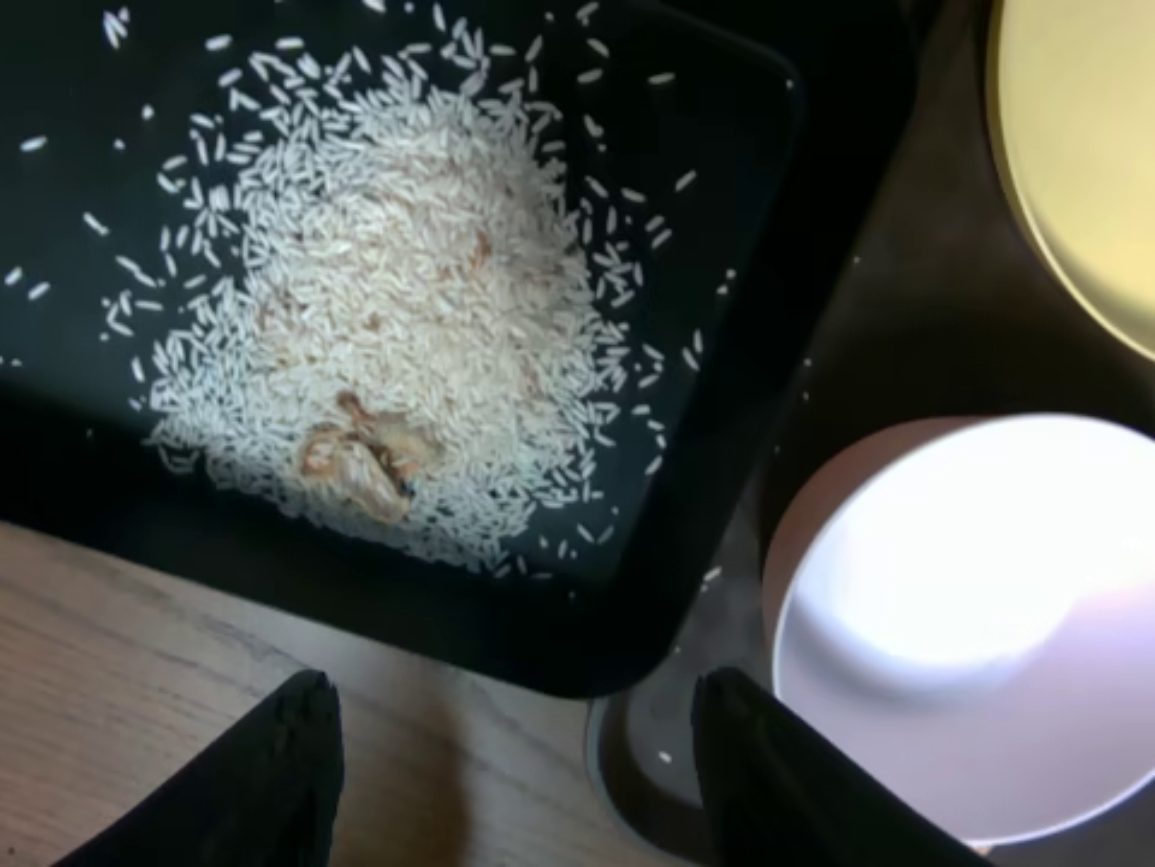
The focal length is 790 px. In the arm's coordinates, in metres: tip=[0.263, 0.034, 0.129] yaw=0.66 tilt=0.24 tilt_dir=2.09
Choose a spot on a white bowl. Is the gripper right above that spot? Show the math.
White bowl: pixel (1004, 569)
Where the gripper would land: (492, 449)
Gap right in the image ≈ 0.160 m
Gap up in the image ≈ -0.038 m
Image right, in the arm's axes = (cos(yaw), sin(yaw)) = (cos(0.66), sin(0.66)) = (0.790, 0.613)
Image up, in the arm's axes = (-sin(yaw), cos(yaw)) = (-0.613, 0.790)
Move = gap right * image right + gap up * image up = 0.160 * (0.790, 0.613) + (-0.038) * (-0.613, 0.790) = (0.150, 0.068) m
Target = tip + move = (0.263, 0.034) + (0.150, 0.068) = (0.413, 0.102) m
Distance to move = sqrt(0.150^2 + 0.068^2) = 0.165 m
Lined up (within 0.02 m)? 0.165 >= 0.02, so no
